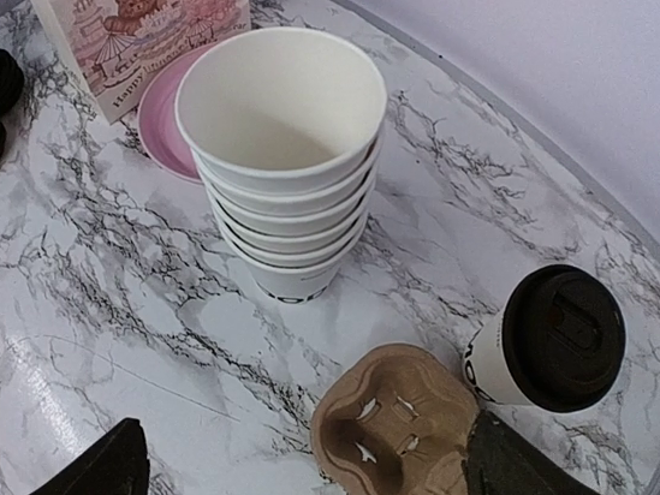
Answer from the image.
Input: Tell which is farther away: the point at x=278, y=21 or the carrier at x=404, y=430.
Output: point at x=278, y=21
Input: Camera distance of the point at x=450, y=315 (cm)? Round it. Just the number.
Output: 33
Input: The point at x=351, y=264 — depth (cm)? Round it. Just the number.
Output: 34
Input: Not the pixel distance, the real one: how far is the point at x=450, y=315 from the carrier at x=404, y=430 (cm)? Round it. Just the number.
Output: 10
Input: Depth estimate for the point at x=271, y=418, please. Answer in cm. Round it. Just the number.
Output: 29
